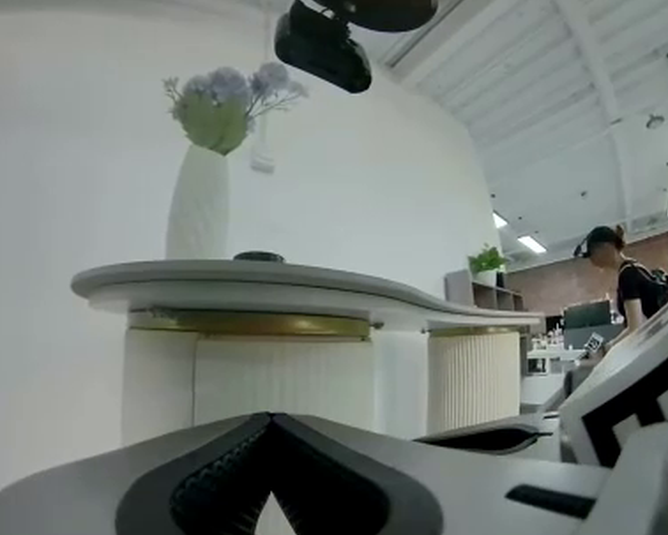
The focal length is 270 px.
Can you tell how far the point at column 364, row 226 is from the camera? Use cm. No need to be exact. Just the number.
116
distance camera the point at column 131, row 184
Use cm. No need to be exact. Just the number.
63
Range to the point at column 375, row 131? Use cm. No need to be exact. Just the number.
140
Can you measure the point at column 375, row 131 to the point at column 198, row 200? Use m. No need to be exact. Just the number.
1.35
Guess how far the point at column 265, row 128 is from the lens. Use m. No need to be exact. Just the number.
0.97
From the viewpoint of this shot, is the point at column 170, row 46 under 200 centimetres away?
yes
